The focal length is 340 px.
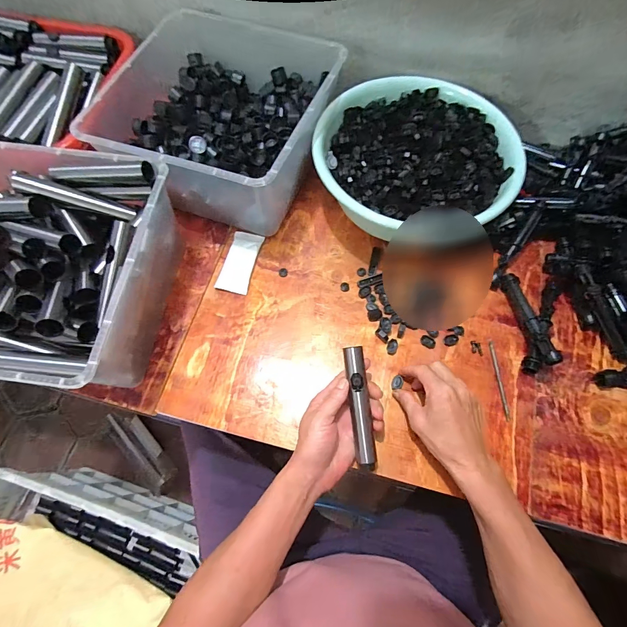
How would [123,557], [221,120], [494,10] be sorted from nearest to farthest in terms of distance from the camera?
[494,10]
[221,120]
[123,557]

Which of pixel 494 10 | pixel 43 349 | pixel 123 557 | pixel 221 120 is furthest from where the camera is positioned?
pixel 123 557

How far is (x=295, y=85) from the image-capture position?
594 millimetres

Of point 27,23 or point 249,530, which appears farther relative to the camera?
point 27,23

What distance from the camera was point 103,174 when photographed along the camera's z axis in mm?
481

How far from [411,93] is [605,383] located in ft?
1.726

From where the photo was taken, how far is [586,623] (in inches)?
11.73

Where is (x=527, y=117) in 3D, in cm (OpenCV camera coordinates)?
(35.3, -32.2, 57.7)

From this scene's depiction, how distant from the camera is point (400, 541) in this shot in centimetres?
49.8

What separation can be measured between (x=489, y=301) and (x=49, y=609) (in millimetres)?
1056

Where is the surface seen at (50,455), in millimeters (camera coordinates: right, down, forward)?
(-847, 460, 1095)

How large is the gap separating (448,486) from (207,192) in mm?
526

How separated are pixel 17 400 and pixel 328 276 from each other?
123.7 cm

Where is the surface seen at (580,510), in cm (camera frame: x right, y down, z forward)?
(32.9, 24.4, 40.4)

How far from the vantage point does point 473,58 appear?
0.535 metres

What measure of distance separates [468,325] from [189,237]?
18.35 inches

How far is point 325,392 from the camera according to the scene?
1.413 ft

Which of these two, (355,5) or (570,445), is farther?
(355,5)

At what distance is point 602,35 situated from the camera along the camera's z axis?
470 mm

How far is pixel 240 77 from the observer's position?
0.615 meters

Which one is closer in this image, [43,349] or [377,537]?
[43,349]

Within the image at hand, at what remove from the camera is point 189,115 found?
595 millimetres

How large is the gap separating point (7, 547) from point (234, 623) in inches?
30.05
